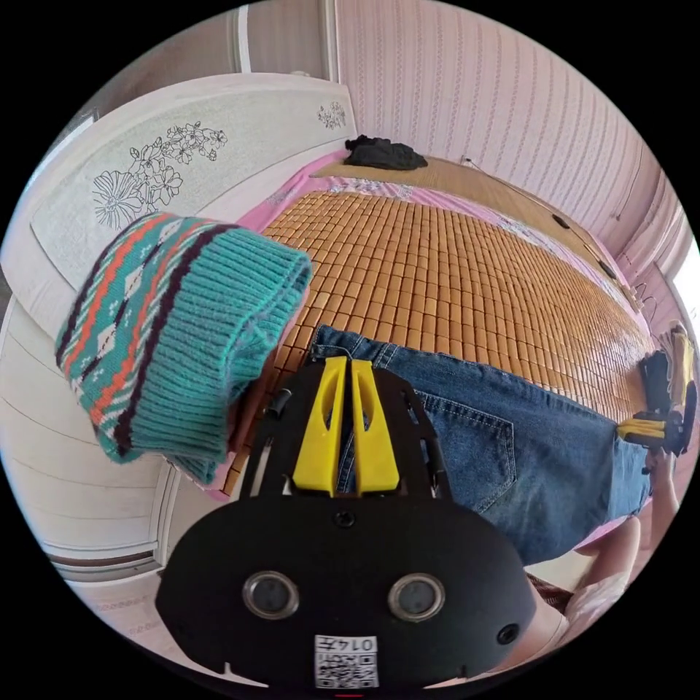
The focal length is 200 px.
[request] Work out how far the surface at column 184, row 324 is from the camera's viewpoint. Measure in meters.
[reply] 0.133 meters
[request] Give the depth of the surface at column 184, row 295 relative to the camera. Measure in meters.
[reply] 0.140 meters
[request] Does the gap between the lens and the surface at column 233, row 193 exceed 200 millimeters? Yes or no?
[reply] Yes
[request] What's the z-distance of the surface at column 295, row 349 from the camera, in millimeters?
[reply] 319 millimeters
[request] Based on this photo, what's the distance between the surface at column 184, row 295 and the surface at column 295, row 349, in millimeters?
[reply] 193 millimeters
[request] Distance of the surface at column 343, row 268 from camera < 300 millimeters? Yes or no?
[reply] No
